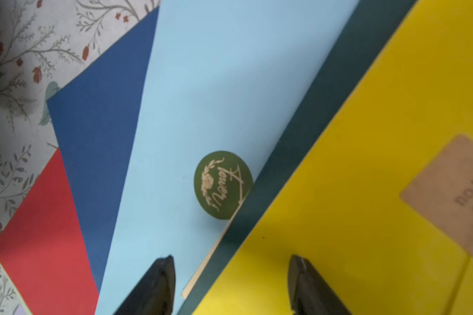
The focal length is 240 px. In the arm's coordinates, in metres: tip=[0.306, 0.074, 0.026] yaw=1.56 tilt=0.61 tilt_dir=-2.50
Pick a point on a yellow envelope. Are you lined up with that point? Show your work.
Yellow envelope: at (410, 113)
Spot straight below the gripper: (244, 258)
Error right in the image ≈ 0.060 m
Error up in the image ≈ 0.059 m
Image right, in the arm's axes = (cos(yaw), sin(yaw)) = (cos(1.56), sin(1.56)) = (0.011, 1.000)
Image up, in the arm's axes = (-sin(yaw), cos(yaw)) = (-1.000, 0.011)
Move = error right * image right + error up * image up = 0.060 * (0.011, 1.000) + 0.059 * (-1.000, 0.011) = (-0.058, 0.061) m
Target = tip + move = (0.306, 0.074) + (-0.058, 0.061) = (0.248, 0.135) m
Length of the move = sqrt((-0.058)^2 + 0.061^2) = 0.084 m
Lined up (within 0.02 m)? 0.084 >= 0.02, so no
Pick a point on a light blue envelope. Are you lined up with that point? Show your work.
Light blue envelope: at (225, 58)
Spot straight below the gripper: (244, 258)
Error right in the image ≈ -0.010 m
Error up in the image ≈ 0.085 m
Image right, in the arm's axes = (cos(yaw), sin(yaw)) = (cos(1.56), sin(1.56)) = (0.011, 1.000)
Image up, in the arm's axes = (-sin(yaw), cos(yaw)) = (-1.000, 0.011)
Move = error right * image right + error up * image up = -0.010 * (0.011, 1.000) + 0.085 * (-1.000, 0.011) = (-0.085, -0.009) m
Target = tip + move = (0.306, 0.074) + (-0.085, -0.009) = (0.221, 0.065) m
Length of the move = sqrt((-0.085)^2 + (-0.009)^2) = 0.085 m
Lined up (within 0.02 m)? 0.085 >= 0.02, so no
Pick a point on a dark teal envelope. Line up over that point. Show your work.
Dark teal envelope: at (328, 95)
Spot straight below the gripper: (244, 258)
Error right in the image ≈ 0.034 m
Error up in the image ≈ 0.066 m
Image right, in the arm's axes = (cos(yaw), sin(yaw)) = (cos(1.56), sin(1.56)) = (0.011, 1.000)
Image up, in the arm's axes = (-sin(yaw), cos(yaw)) = (-1.000, 0.011)
Move = error right * image right + error up * image up = 0.034 * (0.011, 1.000) + 0.066 * (-1.000, 0.011) = (-0.066, 0.035) m
Target = tip + move = (0.306, 0.074) + (-0.066, 0.035) = (0.240, 0.109) m
Length of the move = sqrt((-0.066)^2 + 0.035^2) = 0.075 m
Lined up before moving (within 0.02 m)? 0.075 >= 0.02, so no
